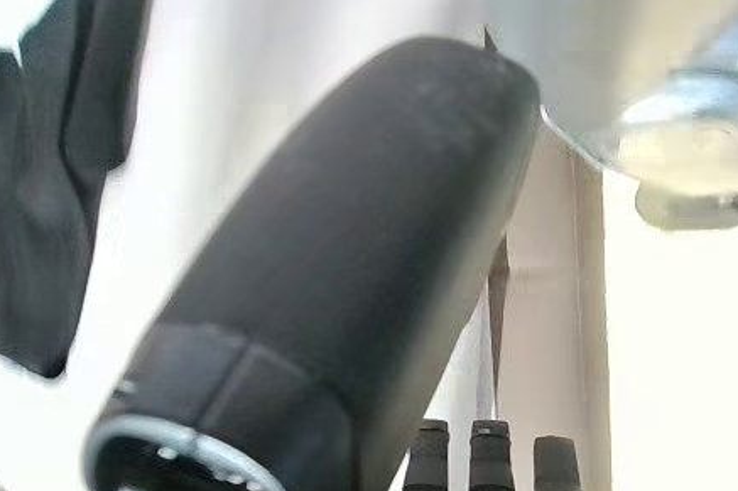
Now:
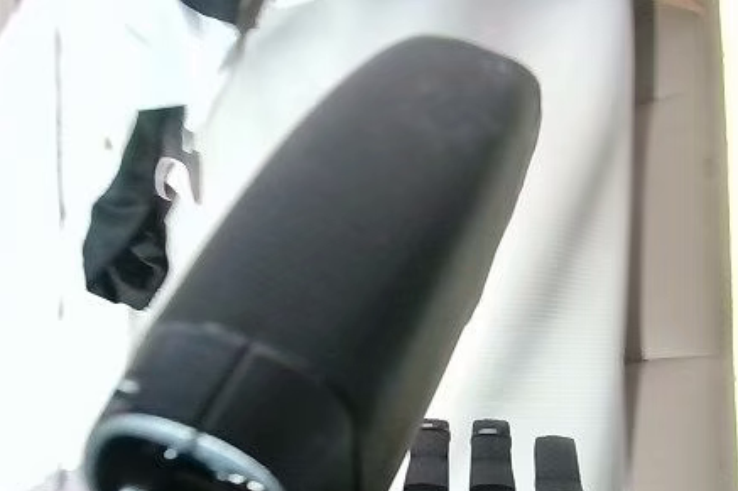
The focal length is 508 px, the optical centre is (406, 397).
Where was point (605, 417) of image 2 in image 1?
[474, 332]
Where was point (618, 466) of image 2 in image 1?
[490, 382]
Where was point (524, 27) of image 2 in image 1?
out of view
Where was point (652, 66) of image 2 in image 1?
out of view
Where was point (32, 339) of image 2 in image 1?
out of view
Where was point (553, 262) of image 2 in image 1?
hidden
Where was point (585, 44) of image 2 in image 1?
out of view
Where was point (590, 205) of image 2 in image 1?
hidden
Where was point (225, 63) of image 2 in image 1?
out of view
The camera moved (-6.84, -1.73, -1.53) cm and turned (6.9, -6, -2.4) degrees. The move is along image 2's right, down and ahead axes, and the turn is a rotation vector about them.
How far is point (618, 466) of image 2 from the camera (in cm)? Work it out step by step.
Match in image 1: (490, 382)
Lens distortion: small
Corrected for the turn = (490, 382) rotated by (-6.9, 6, 2.4) degrees = (546, 448)
Disparity in x = 546 - 618 = -72 px
Pixels from centre = 546 - 406 = 140 px
Depth = (focal length * move right - pixels from centre * move ahead) / disparity = (508 * (-6.84) - 140 * (-1.53)) / (-72) = (-3474.72 - (-214.2)) / (-72) = -3260.52 / (-72) = 45.3 cm
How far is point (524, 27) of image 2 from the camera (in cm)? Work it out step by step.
Match in image 1: out of view, so can't triangulate
Depth ≈ 43.8 cm
